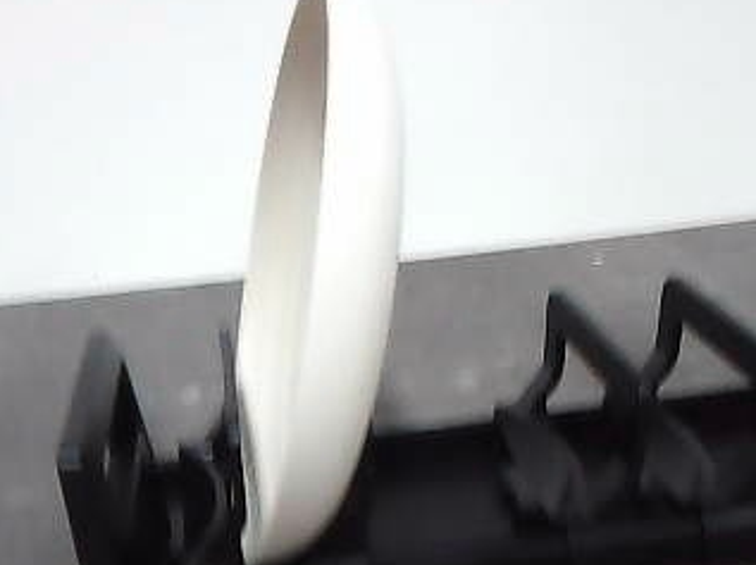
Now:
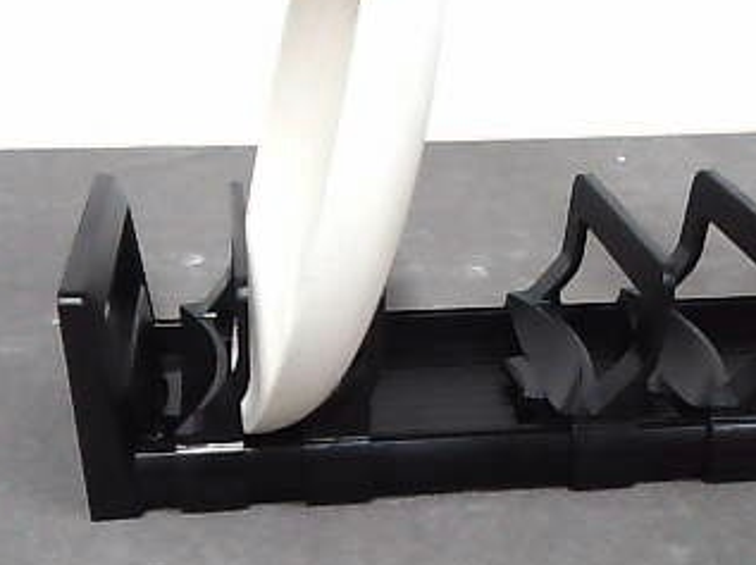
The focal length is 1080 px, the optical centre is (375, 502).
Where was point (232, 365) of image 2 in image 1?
[231, 502]
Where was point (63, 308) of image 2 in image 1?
[62, 459]
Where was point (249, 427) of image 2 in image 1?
[250, 561]
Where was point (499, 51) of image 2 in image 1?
[471, 173]
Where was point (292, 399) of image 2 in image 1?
[290, 530]
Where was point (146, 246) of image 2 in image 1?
[143, 390]
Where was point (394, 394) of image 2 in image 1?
[392, 513]
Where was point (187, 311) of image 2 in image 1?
[185, 452]
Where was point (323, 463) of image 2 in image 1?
out of view
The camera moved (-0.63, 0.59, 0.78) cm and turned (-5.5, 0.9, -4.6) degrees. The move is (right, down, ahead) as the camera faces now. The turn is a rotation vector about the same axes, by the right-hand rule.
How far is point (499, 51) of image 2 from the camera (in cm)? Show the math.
Same point in image 1: (471, 173)
Lens distortion: small
Without the rotation = (471, 173) rotated by (5.5, -0.9, 4.6) degrees = (488, 65)
Shift in y = 65 - 51 = 14 px
Pixels from centre = 65 - 502 = -437 px
Depth = (focal length * move down - pixels from centre * move ahead) / shift = (1080 * 0.59 - (-437) * 0.78) / 14 = (637.2 - (-340.86)) / 14 = 978.06 / 14 = 69.9 cm
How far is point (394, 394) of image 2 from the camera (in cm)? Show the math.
Same point in image 1: (392, 513)
Lens distortion: small
Without the rotation = (392, 513) rotated by (5.5, -0.9, 4.6) degrees = (378, 410)
Shift in x = 378 - 394 = -16 px
Pixels from centre = 378 - 375 = 3 px
Depth = (focal length * move right - pixels from centre * move ahead) / shift = (1080 * (-0.63) - 3 * 0.78) / (-16) = (-680.4 - 2.34) / (-16) = -682.74 / (-16) = 42.7 cm
